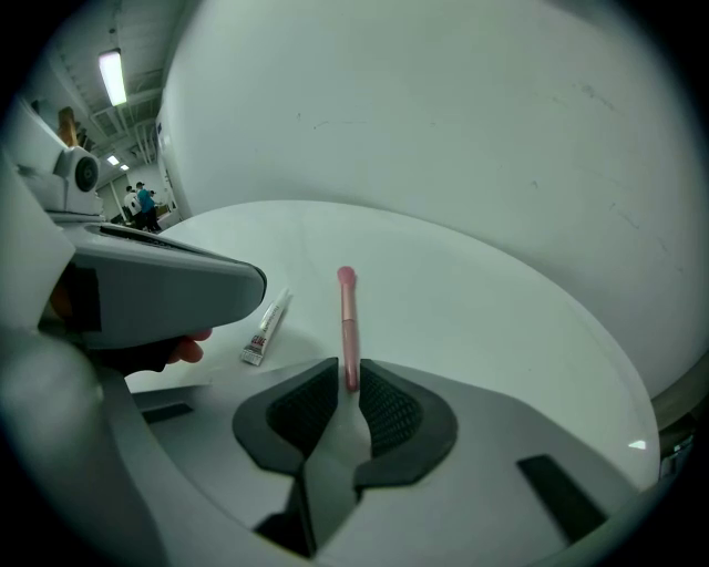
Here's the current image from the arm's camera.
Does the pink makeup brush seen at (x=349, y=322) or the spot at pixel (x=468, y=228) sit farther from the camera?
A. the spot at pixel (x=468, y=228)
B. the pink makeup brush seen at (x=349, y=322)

A

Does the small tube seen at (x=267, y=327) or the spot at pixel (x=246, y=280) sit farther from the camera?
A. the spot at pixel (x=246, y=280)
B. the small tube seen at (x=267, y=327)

B

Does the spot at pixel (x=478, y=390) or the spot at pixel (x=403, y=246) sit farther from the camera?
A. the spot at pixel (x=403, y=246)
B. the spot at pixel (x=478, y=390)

A

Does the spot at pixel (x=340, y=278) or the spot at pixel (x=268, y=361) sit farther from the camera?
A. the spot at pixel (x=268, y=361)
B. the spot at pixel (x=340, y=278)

B

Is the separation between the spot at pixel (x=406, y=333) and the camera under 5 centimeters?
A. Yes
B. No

B

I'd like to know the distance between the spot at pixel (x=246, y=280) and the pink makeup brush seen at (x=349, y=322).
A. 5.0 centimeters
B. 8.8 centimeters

B

